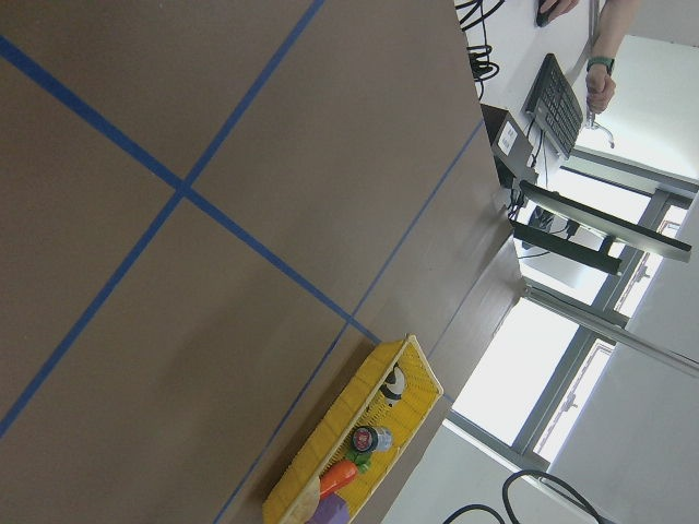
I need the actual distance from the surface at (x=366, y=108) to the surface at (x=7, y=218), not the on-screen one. Roughly 38.3 centimeters.
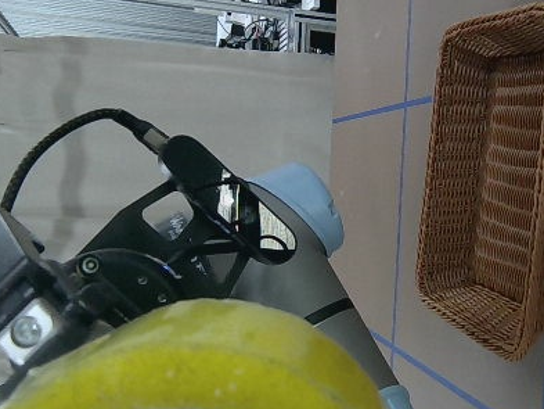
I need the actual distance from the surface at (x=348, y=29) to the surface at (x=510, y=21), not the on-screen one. Roughly 73.7 centimeters.
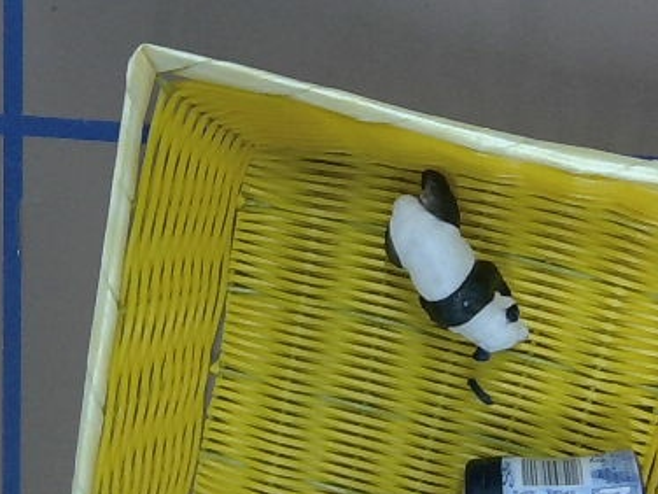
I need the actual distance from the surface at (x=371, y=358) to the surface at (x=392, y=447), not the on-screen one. Roughly 4.6 centimeters.
